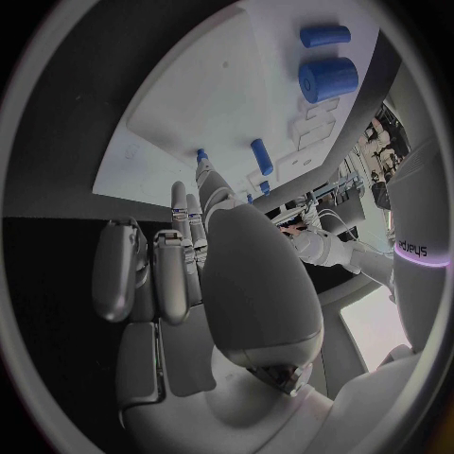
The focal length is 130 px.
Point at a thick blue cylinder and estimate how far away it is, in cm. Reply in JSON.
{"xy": [264, 161], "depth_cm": 14.5}
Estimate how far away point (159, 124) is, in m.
0.090
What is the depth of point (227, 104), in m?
0.100
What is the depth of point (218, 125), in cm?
11.8
